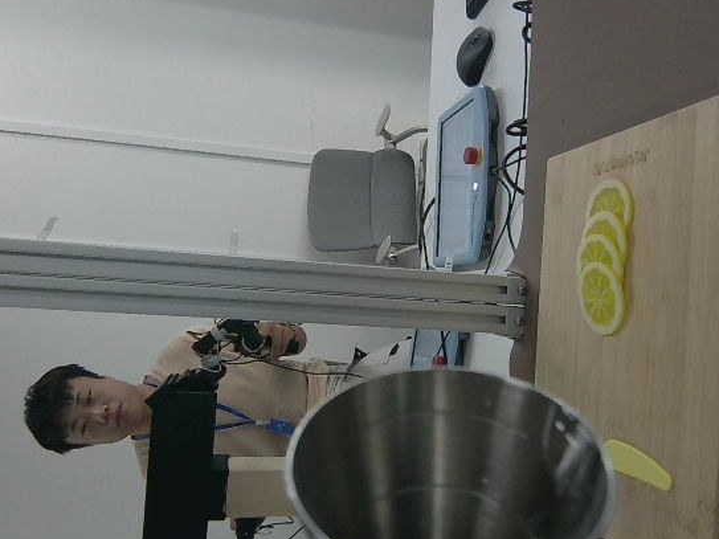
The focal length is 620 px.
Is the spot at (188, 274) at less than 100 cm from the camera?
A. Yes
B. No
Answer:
A. Yes
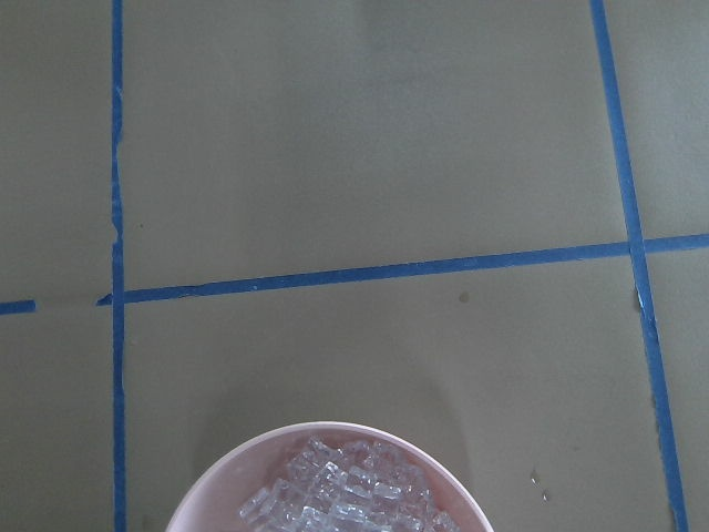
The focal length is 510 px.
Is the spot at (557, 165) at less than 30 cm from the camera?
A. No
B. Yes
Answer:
A. No
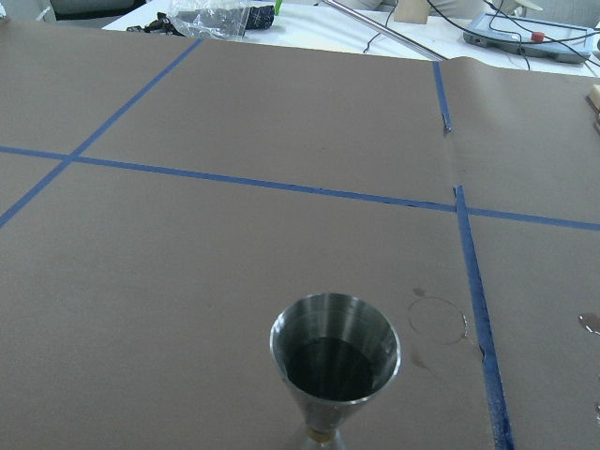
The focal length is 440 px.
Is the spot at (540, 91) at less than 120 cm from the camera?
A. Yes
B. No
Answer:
A. Yes
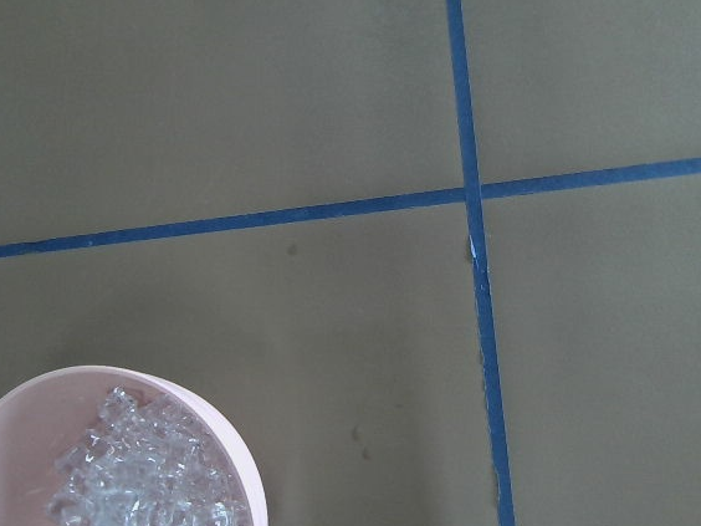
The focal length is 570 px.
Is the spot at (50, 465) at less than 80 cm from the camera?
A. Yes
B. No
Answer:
A. Yes
